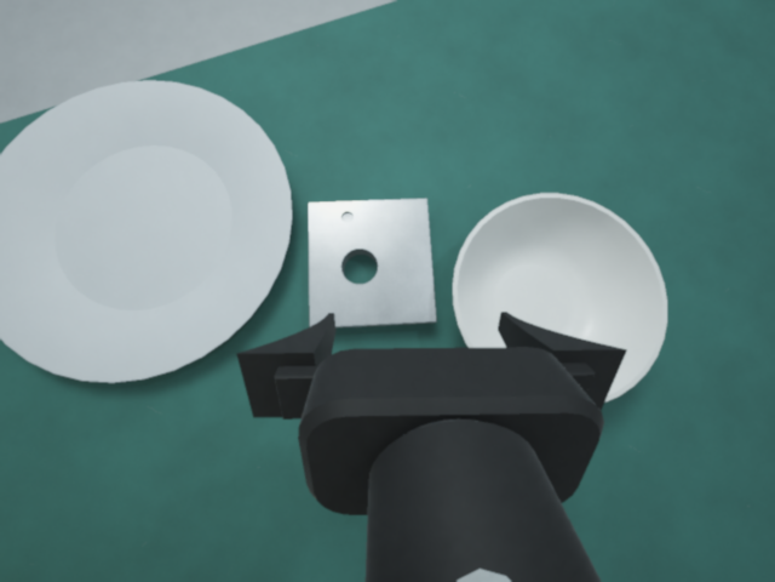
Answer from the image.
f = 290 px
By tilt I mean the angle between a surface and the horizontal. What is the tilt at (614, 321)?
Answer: Around 48 deg
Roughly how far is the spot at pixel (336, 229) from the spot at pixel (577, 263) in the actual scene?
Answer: Around 19 cm
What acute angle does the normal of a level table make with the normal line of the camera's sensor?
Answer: Around 9 deg
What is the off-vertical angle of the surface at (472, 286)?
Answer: Around 46 deg
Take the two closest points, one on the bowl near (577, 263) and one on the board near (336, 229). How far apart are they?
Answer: Around 2 cm
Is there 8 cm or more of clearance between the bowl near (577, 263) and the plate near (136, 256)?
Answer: Yes
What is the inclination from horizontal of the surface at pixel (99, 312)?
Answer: Around 18 deg
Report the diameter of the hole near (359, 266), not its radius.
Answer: Around 3 cm
